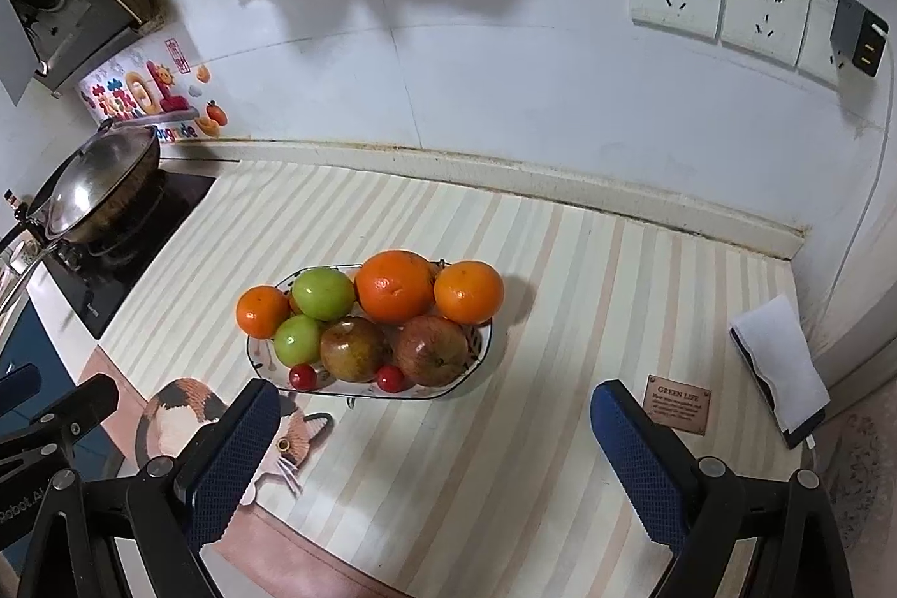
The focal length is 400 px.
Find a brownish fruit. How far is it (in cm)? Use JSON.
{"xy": [431, 350], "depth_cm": 33.5}
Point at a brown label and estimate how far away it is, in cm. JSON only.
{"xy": [672, 404], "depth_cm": 31.9}
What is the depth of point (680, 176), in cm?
39.6
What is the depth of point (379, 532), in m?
0.300
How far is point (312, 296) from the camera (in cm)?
36.5
